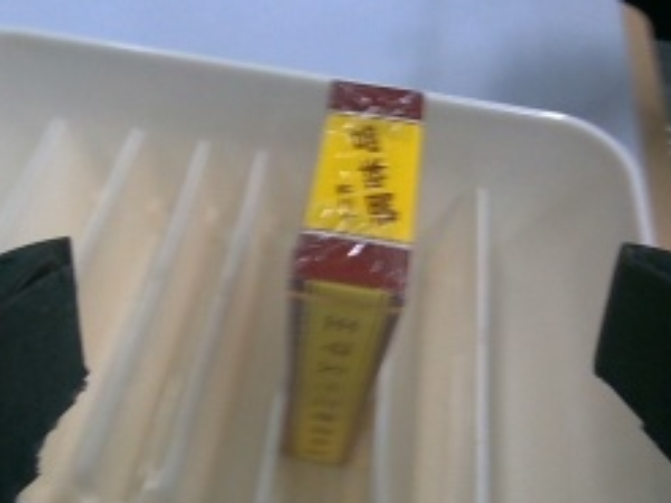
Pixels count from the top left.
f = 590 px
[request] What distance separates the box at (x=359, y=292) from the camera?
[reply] 115 mm
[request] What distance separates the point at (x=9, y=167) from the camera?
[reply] 222 mm
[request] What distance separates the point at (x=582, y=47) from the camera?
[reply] 387 mm
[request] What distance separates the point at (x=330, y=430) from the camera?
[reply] 181 mm
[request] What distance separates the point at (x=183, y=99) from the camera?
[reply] 207 mm
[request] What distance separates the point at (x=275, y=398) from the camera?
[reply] 226 mm
